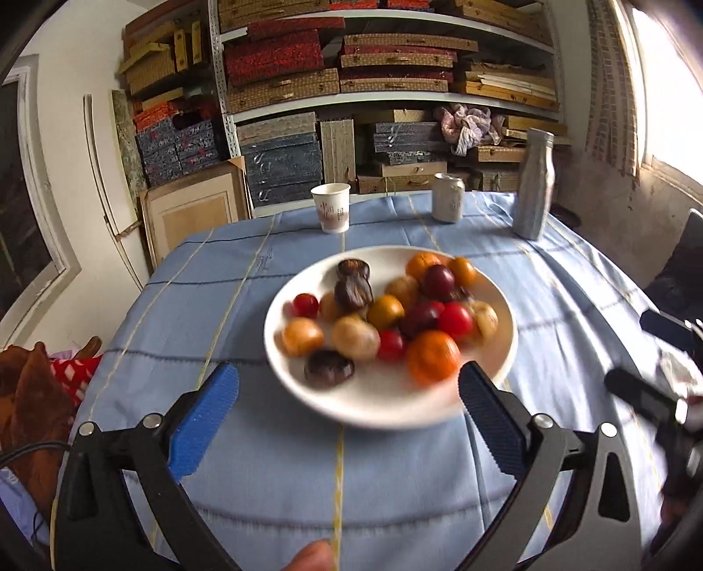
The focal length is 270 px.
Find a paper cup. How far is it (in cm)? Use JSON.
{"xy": [330, 197], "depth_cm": 45.3}
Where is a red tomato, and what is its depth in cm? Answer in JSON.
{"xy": [455, 319], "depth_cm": 21.6}
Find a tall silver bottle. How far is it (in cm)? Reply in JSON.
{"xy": [533, 201], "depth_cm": 38.6}
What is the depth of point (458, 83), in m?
0.969
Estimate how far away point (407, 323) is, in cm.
24.0
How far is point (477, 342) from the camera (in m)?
0.230
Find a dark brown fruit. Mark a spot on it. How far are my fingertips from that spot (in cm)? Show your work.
Where the fingertips would meet: at (347, 360), depth ≈ 13.1 cm
Dark brown fruit: at (328, 369), depth ≈ 21.8 cm
Forward = object depth - fingertip depth = 21.8 - 13.1 = 8.7 cm
Right of the fingertips ≈ -1.6 cm
Down from the fingertips ≈ 3.2 cm
Distance = √(forward² + right² + down²) = √(8.7² + (-1.6)² + 3.2²) = 9.4 cm
